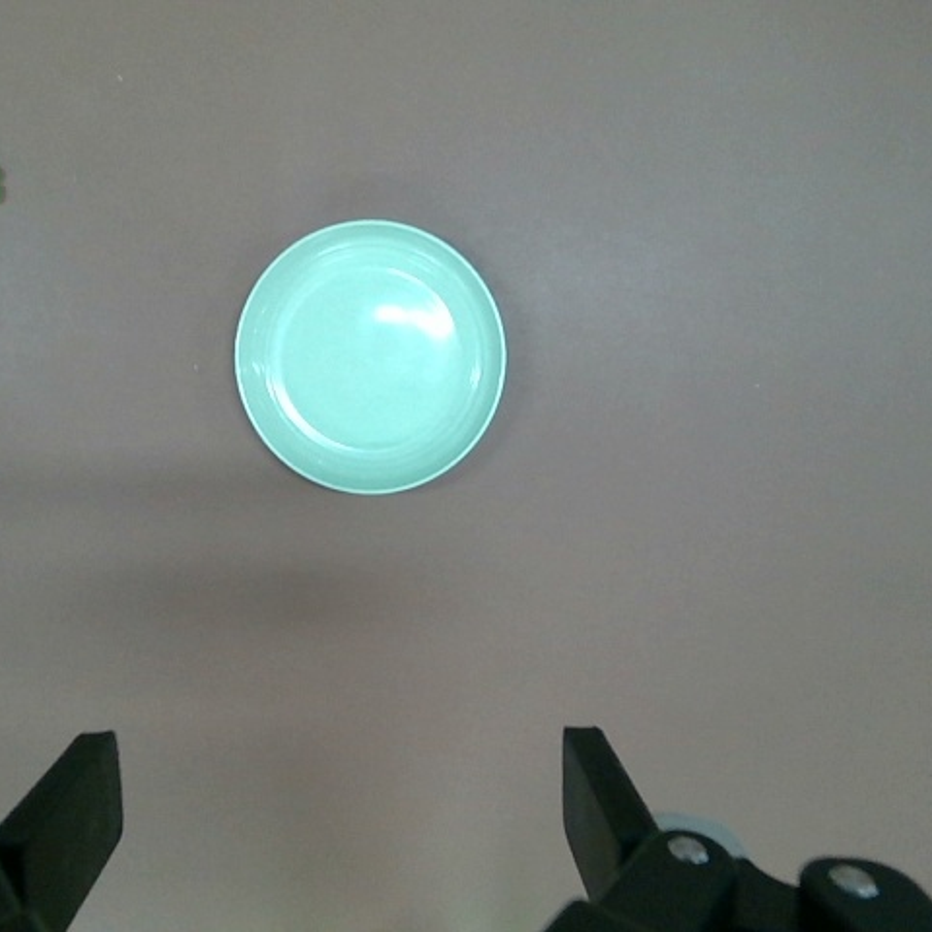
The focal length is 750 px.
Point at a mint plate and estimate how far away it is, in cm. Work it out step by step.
Location: (371, 356)
Edges: (274, 261), (467, 455)
Apparent size = √((467 − 274)² + (455 − 261)²) = 274 px
True size ≈ 20.0 cm
Distance from the camera = focal length × true size ÷ apparent size = 750 × 20.0 ÷ 274 = 54.7 cm
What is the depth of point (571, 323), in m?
0.561
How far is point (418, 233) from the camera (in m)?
0.536
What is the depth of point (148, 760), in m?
0.625
